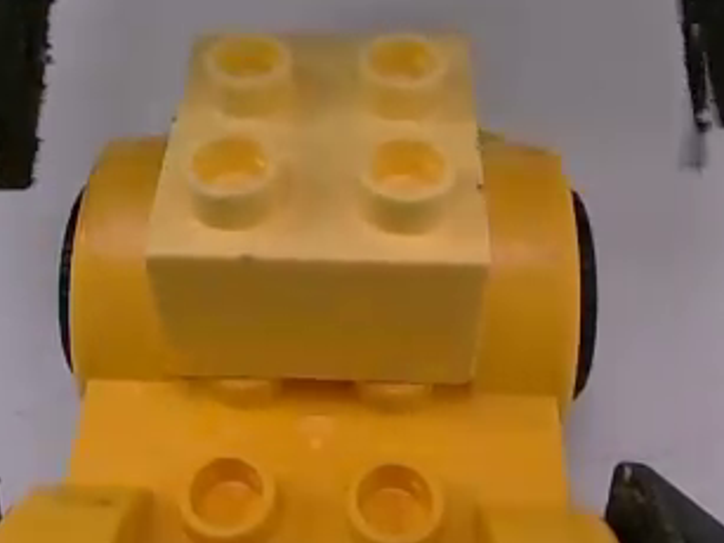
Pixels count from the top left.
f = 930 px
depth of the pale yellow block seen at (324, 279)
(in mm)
Its depth is about 86 mm.
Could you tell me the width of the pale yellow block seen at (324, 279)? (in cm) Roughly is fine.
roughly 3 cm
